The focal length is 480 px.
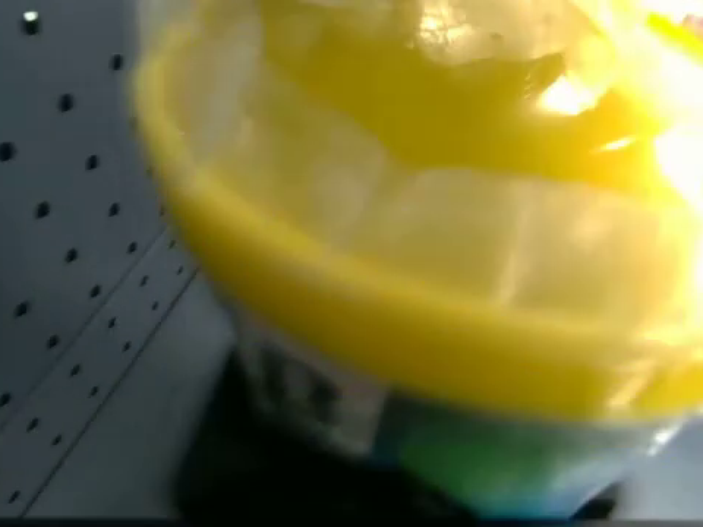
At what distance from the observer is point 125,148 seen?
0.607 feet

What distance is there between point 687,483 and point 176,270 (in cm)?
26.6

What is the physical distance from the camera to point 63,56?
0.146m

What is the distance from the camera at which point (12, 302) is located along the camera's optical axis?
15.4 cm

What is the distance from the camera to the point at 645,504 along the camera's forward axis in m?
0.219

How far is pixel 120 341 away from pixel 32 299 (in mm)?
61

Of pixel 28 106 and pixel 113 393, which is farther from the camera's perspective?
pixel 113 393

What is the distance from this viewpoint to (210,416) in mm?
228

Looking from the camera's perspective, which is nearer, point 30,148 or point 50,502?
point 30,148

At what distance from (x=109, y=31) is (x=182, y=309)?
145 millimetres

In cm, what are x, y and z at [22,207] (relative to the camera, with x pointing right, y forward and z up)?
(-10.5, 14.8, 1.8)

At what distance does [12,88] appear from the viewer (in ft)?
0.434

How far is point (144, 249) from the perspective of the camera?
216 mm

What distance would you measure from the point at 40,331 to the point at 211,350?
0.302 feet

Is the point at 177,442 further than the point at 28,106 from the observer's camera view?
Yes

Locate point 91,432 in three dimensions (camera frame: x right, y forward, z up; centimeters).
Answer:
(-12.1, 21.5, -7.9)

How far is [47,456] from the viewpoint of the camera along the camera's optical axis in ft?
0.630

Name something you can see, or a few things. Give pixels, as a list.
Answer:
- yellow lid (450, 220)
